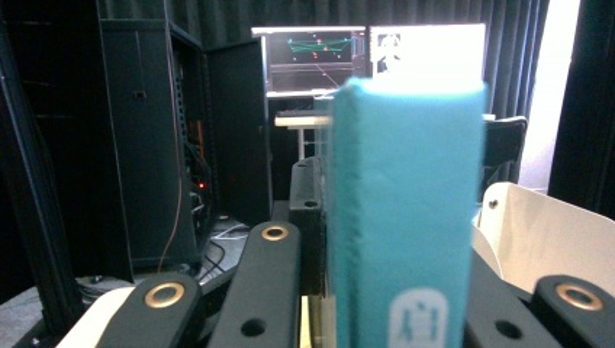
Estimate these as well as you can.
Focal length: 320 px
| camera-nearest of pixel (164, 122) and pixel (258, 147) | Pixel (164, 122) |
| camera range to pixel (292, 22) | 6.0 feet |
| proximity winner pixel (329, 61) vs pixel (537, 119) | Pixel (329, 61) |
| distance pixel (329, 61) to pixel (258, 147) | 2.0 feet |
